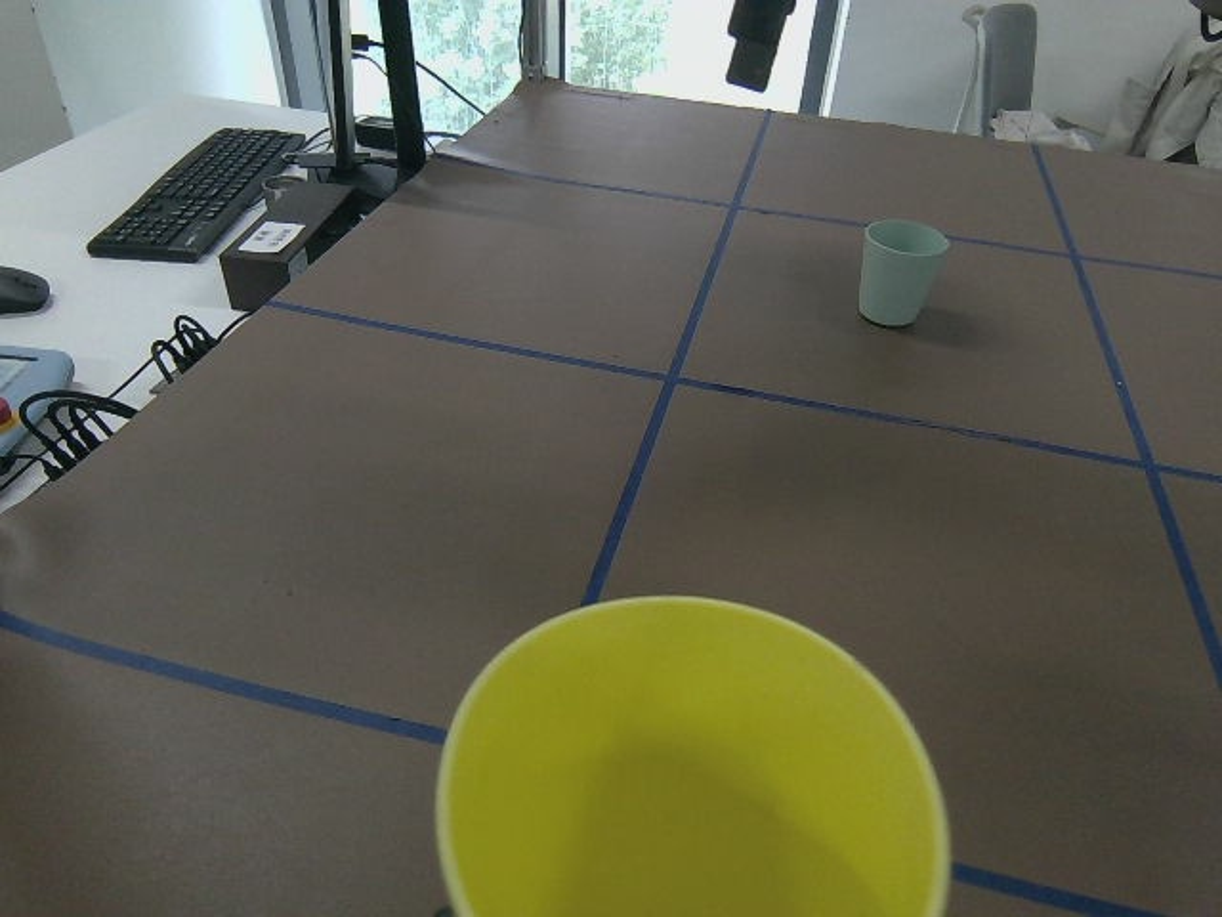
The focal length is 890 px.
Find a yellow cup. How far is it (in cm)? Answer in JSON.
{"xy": [655, 755], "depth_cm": 17.0}
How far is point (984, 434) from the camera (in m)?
0.743
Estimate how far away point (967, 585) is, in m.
0.605
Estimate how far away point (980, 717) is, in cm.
52.1
